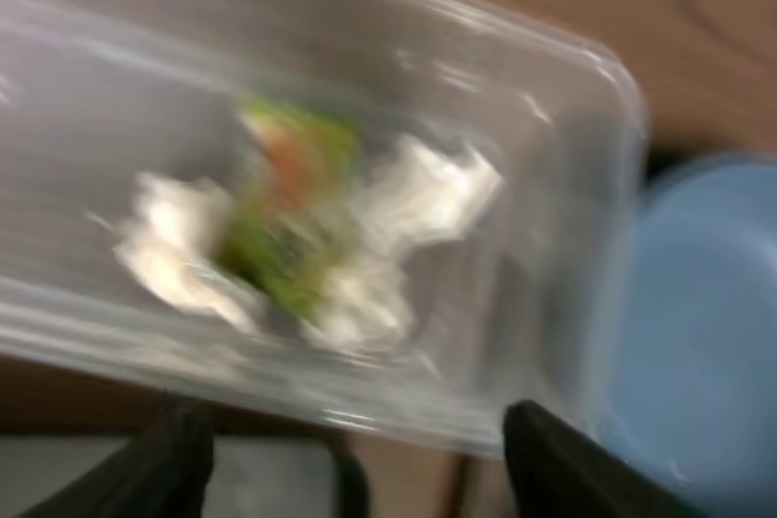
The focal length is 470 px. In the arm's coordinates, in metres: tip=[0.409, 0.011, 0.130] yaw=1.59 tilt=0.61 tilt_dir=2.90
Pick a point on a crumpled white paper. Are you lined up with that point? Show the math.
Crumpled white paper: pixel (179, 255)
Spot straight below the gripper: (302, 366)
Offset right in the picture ≈ -0.055 m
Offset up in the picture ≈ 0.048 m
Picture right, in the arm's axes = (cos(yaw), sin(yaw)) = (cos(1.59), sin(1.59)) = (-0.019, 1.000)
Picture up, in the arm's axes = (-sin(yaw), cos(yaw)) = (-1.000, -0.019)
Move = offset right · picture right + offset up · picture up = -0.055 · (-0.019, 1.000) + 0.048 · (-1.000, -0.019) = (-0.047, -0.056) m
Target = tip + move = (0.409, 0.011) + (-0.047, -0.056) = (0.362, -0.045) m
Length of the move = √((-0.047)² + (-0.056)²) = 0.073 m
Lined up (within 0.02 m)? 0.073 ≥ 0.02, so no
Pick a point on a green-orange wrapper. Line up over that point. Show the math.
Green-orange wrapper: pixel (287, 216)
Spot straight below the gripper: (302, 366)
Offset right in the picture ≈ -0.011 m
Offset up in the picture ≈ 0.063 m
Picture right, in the arm's axes = (cos(yaw), sin(yaw)) = (cos(1.59), sin(1.59)) = (-0.019, 1.000)
Picture up, in the arm's axes = (-sin(yaw), cos(yaw)) = (-1.000, -0.019)
Move = offset right · picture right + offset up · picture up = -0.011 · (-0.019, 1.000) + 0.063 · (-1.000, -0.019) = (-0.063, -0.012) m
Target = tip + move = (0.409, 0.011) + (-0.063, -0.012) = (0.346, -0.001) m
Length of the move = √((-0.063)² + (-0.012)²) = 0.064 m
Already lined up (within 0.02 m)? 0.064 ≥ 0.02, so no
